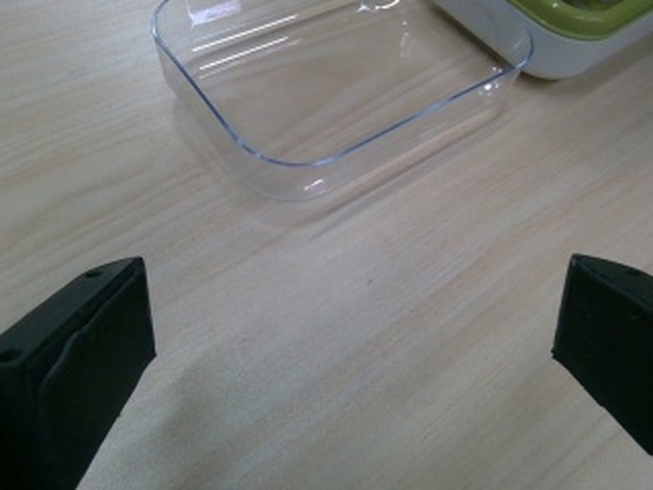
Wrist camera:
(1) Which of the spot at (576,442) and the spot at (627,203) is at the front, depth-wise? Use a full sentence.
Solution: Between the spot at (627,203) and the spot at (576,442), the nearer to the camera turns out to be the spot at (576,442).
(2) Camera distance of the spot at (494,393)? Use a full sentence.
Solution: The camera is separated from the spot at (494,393) by 0.143 meters.
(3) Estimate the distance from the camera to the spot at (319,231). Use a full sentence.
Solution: Seen from the camera, the spot at (319,231) lies at a depth of 0.162 meters.
